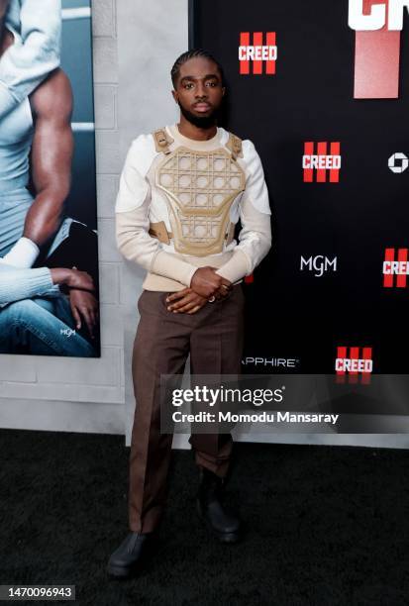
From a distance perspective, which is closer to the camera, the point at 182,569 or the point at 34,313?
the point at 182,569

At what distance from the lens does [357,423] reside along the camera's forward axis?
9.41 ft

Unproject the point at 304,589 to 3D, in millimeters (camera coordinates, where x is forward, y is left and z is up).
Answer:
(1882, -307, -881)

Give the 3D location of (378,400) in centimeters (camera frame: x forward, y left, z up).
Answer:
(284, -81, -45)

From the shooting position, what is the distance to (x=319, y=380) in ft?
9.32

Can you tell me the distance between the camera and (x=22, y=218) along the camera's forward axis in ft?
9.21

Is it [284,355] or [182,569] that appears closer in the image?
[182,569]

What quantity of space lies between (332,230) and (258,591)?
4.98 feet

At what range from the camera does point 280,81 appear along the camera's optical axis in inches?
103

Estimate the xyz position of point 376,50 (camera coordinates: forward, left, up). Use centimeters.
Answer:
(254, -72, 105)

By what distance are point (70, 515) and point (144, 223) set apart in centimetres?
114

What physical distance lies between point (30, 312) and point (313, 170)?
1.46 meters

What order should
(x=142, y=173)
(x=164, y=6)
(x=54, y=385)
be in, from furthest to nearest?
(x=54, y=385), (x=164, y=6), (x=142, y=173)

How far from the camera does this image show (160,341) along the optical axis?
1.95 metres

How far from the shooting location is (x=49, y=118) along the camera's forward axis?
2727 millimetres

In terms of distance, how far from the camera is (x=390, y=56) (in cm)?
254

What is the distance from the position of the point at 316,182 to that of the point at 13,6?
152cm

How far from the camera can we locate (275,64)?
2598 millimetres

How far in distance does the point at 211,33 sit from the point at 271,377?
5.06ft

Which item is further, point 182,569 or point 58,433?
point 58,433

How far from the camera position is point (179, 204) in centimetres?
194

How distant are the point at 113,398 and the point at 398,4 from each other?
84.3 inches

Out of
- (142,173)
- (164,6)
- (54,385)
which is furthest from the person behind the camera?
(54,385)
